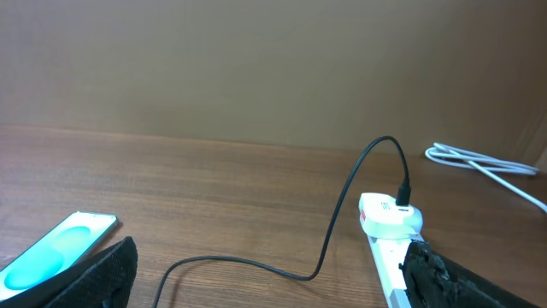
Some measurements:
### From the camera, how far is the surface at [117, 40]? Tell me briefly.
Relative to the camera, the surface at [117, 40] sits at a depth of 57.1 cm.

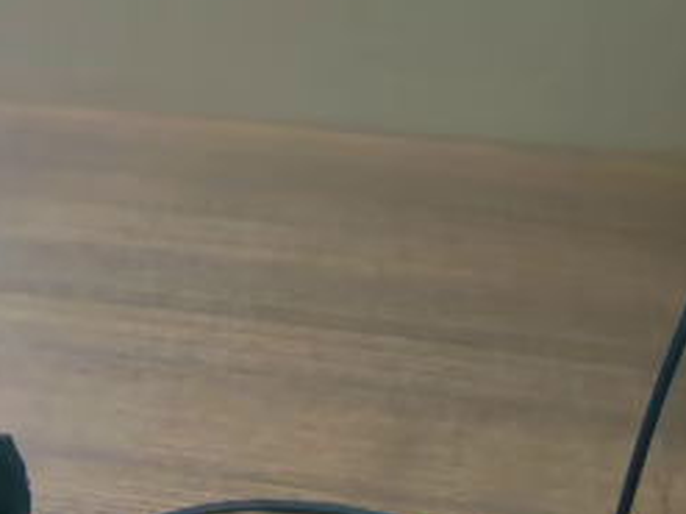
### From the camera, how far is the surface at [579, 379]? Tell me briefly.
Relative to the camera, the surface at [579, 379] sits at a depth of 40.7 cm.

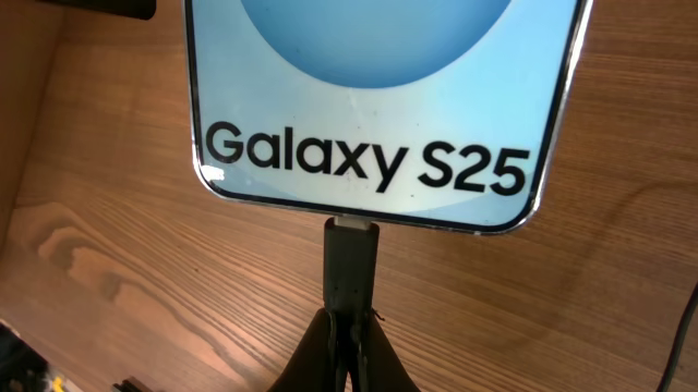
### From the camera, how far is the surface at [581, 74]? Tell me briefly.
Relative to the camera, the surface at [581, 74] sits at a depth of 30.2 cm.

